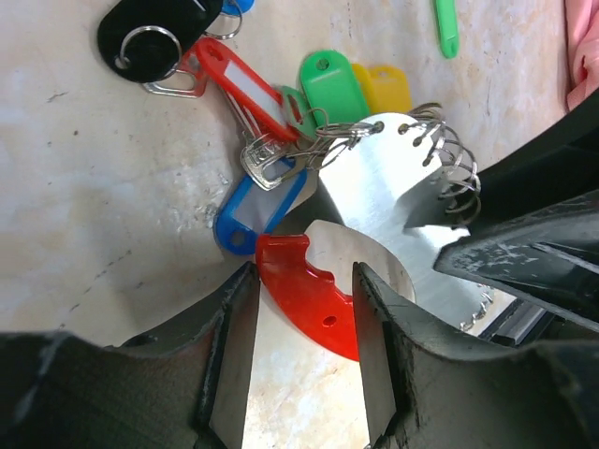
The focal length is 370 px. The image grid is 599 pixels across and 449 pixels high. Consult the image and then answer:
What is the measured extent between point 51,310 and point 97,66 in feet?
0.25

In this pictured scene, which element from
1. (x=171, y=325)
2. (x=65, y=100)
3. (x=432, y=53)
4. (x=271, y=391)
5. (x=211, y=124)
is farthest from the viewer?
(x=432, y=53)

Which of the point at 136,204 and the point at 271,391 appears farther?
the point at 271,391

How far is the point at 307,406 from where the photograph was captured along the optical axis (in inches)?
7.24

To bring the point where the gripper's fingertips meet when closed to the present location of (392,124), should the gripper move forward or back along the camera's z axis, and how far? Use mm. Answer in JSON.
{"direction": "back", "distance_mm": 19}

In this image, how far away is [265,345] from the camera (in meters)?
0.16

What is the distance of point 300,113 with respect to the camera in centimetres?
14.5

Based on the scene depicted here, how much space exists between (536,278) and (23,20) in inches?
7.03

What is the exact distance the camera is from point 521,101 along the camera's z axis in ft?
1.02

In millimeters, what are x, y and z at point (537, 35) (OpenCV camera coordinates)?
(204, -166, 316)

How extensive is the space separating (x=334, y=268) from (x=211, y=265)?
6.8 cm

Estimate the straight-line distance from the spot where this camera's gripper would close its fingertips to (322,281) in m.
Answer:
0.009

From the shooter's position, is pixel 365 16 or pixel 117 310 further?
pixel 365 16

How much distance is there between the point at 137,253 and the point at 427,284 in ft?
0.37

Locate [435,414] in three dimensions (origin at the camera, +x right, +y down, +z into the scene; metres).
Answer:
(0.021, 0.030, 0.058)

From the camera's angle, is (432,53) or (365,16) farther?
(432,53)

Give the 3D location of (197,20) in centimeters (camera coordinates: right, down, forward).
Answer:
(-3.6, -6.8, 12.1)

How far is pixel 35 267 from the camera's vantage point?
10.6cm

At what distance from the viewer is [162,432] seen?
0.06 m

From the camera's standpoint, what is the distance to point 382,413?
9.1 cm

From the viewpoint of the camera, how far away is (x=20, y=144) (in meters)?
0.10

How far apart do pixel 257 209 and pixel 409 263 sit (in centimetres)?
6.6

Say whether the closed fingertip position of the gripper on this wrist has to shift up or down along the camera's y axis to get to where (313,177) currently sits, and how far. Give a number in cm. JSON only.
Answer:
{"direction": "up", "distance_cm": 4.0}

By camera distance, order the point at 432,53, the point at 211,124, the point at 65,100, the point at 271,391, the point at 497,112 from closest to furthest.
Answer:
1. the point at 65,100
2. the point at 211,124
3. the point at 271,391
4. the point at 432,53
5. the point at 497,112

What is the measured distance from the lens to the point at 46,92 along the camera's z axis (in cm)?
10.3

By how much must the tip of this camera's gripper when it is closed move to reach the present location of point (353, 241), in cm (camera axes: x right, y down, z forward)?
(2.5, -1.0, 4.3)

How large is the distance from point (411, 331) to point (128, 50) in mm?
112
